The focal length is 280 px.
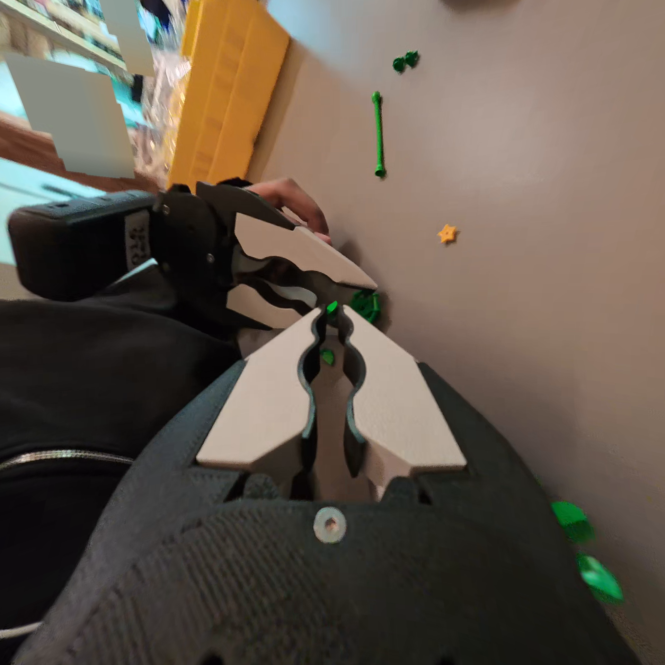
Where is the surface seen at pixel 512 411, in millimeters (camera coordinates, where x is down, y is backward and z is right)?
(34, -122, 79)

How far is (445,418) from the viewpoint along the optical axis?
0.075 m

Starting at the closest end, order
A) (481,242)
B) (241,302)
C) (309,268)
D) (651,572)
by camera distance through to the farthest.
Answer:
(651,572) < (481,242) < (309,268) < (241,302)

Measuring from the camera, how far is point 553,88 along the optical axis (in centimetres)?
12.3

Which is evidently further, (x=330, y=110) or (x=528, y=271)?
(x=330, y=110)

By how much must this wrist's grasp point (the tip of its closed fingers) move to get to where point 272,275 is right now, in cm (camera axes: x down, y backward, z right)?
(-3.4, -8.8, -5.2)

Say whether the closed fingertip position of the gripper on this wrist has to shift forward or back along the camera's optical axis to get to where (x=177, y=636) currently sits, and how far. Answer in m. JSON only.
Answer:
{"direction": "back", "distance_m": 0.114}

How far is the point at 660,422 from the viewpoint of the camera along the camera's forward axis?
3.51 inches

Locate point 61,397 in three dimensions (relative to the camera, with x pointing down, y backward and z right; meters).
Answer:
(0.050, -0.215, -0.209)

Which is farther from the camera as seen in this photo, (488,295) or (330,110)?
(330,110)

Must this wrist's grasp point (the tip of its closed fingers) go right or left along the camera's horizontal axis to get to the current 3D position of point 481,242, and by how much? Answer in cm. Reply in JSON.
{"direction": "right", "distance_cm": 7.6}

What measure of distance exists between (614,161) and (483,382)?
0.098m

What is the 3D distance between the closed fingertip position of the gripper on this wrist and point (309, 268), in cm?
4.1

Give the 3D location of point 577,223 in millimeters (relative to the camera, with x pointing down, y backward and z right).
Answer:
(-44, -112, 98)

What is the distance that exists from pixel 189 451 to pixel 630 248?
0.508 ft

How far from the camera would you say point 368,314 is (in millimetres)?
184

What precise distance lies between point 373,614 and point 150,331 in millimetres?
322

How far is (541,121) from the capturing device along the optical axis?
126 mm

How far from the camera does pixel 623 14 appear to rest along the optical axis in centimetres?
10.7

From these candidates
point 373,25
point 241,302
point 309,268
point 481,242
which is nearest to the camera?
point 481,242

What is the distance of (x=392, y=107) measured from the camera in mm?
202

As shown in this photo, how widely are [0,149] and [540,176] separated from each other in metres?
2.104

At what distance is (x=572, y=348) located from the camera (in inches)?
4.28

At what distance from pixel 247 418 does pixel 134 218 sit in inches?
6.65

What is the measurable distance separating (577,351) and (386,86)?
224 mm

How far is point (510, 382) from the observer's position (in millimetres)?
124

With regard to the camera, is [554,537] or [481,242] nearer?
[554,537]
